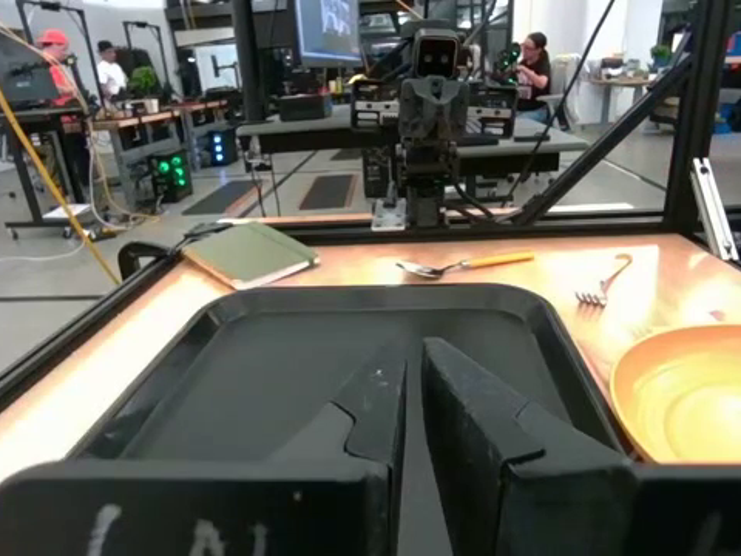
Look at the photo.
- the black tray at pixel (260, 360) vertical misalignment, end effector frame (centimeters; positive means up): -16.6
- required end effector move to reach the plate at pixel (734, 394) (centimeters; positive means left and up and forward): (-25.8, -14.5, 21.6)
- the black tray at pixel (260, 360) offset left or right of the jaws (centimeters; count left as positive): 10.7
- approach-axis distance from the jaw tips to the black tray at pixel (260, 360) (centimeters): 30.5
